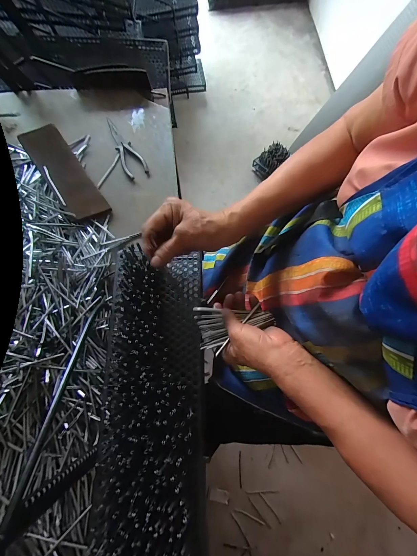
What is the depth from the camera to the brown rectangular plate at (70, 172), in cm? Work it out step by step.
Opposite edges: (34, 129), (93, 217)
Physical size across the line of sight: about 23.1 cm
Apparent size = sqrt((93 - 34)^2 + (217 - 129)^2) = 106 px
Focal length: about 250 px
Distance from the camera = focal length * physical size / apparent size = 250 * 23.1 / 106 = 54.5 cm
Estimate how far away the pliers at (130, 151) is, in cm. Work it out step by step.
Opposite edges: (106, 118), (134, 179)
Physical size across the line of sight: about 15.6 cm
Apparent size = sqrt((134 - 106)^2 + (179 - 118)^2) = 67 px
Distance from the camera = focal length * physical size / apparent size = 250 * 15.6 / 67 = 58.2 cm
